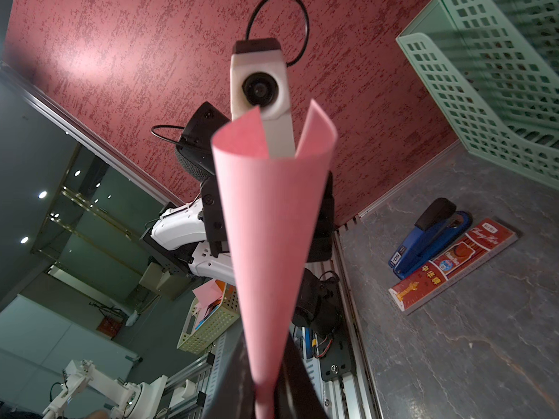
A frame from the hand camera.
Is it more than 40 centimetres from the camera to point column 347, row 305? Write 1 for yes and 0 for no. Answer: 1
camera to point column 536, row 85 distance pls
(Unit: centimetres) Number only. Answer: 39.2
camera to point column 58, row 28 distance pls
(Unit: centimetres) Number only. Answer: 52.4
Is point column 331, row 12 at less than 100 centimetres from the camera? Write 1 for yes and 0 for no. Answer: 1
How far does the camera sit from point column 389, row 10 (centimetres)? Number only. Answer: 50.8
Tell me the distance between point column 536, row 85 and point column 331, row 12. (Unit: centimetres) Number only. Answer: 37.1
